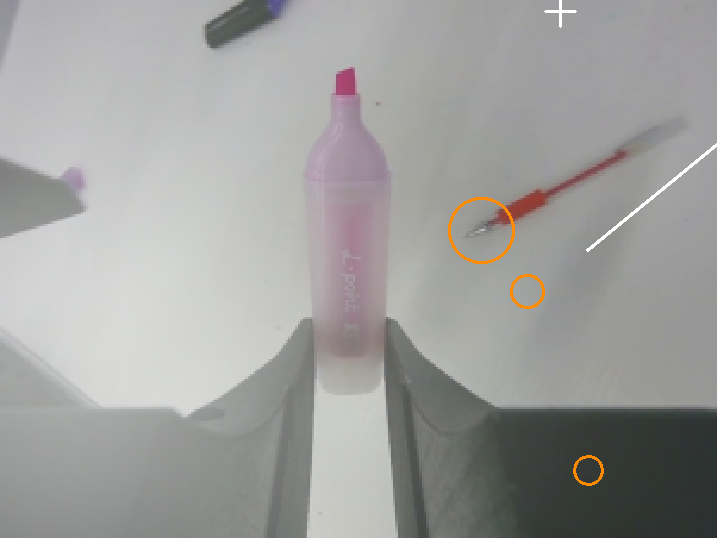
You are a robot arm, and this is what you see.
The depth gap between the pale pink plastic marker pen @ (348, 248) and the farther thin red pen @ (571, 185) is 0.143 m.
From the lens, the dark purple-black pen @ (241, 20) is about 0.374 m away.
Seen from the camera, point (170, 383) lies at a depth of 0.393 m.
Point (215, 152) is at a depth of 0.391 m.
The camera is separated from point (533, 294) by 0.272 m.
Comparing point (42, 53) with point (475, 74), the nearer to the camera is point (475, 74).
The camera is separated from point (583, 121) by 0.267 m.
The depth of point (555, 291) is 0.267 m.
